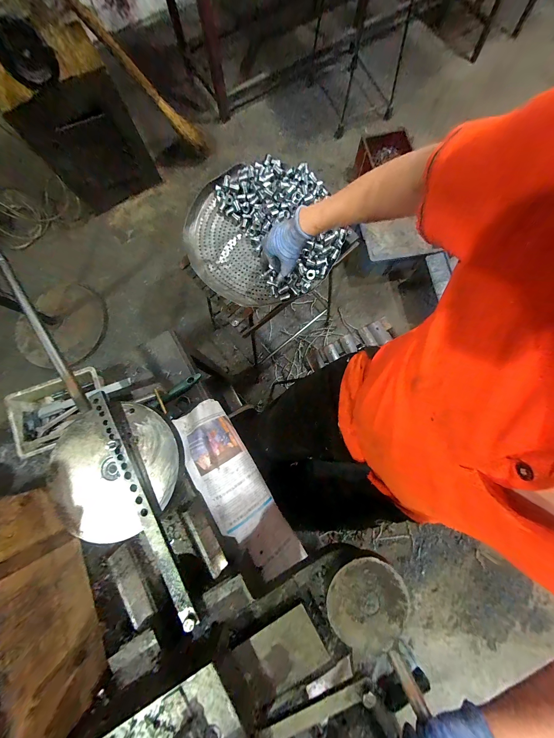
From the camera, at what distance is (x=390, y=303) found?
1.359m

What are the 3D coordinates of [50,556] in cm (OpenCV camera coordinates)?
(-37.6, 31.1, 41.5)

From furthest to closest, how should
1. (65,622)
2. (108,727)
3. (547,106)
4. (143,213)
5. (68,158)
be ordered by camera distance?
1. (143,213)
2. (68,158)
3. (65,622)
4. (108,727)
5. (547,106)

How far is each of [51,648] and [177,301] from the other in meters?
1.359

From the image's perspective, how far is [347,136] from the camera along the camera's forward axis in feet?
5.112

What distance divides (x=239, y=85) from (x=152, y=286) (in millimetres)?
1409

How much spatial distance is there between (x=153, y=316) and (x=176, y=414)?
3.630 ft

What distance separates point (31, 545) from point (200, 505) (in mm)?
269

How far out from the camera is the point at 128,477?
352mm

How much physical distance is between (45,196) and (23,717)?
6.438ft

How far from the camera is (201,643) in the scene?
12.66 inches

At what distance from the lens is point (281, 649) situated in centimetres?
31.2

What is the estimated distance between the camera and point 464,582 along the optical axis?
108.4cm

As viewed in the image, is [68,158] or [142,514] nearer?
[142,514]

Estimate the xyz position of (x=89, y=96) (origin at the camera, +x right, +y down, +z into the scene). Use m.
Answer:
(-0.844, -1.232, 1.129)

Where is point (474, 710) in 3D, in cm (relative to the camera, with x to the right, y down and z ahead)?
(23.2, 40.0, 29.3)

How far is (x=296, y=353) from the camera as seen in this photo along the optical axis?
1.277 m

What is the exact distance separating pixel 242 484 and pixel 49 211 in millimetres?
1874

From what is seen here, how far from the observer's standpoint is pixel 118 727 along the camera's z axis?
26.9 centimetres

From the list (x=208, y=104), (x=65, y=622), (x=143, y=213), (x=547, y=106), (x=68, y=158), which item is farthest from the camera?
(x=208, y=104)

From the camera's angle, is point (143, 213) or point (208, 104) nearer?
point (143, 213)

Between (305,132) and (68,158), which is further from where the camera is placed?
(305,132)

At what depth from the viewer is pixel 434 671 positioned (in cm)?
106.1
